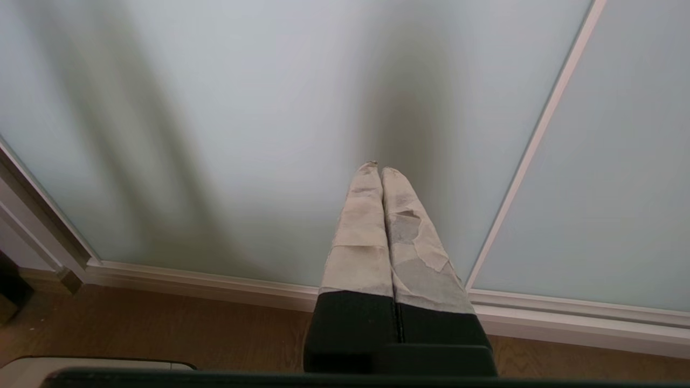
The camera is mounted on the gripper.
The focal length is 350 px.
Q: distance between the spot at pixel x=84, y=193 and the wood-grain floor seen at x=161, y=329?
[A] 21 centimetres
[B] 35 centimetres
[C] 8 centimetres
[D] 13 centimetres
[B]
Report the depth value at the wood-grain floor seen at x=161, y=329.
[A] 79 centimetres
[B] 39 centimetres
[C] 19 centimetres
[A]
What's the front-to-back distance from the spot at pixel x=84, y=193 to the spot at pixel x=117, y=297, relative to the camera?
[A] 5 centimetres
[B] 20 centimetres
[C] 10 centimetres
[B]
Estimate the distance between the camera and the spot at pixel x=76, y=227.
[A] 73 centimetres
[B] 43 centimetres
[A]
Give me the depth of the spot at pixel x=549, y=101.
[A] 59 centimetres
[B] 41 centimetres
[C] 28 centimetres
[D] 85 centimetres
[B]
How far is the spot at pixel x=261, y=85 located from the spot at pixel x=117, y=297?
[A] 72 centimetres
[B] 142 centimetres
[A]
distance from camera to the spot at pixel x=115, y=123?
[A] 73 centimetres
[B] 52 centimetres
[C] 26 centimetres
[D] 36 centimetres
[B]
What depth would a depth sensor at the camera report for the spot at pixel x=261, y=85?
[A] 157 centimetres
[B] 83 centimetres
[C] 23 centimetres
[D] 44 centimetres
[D]
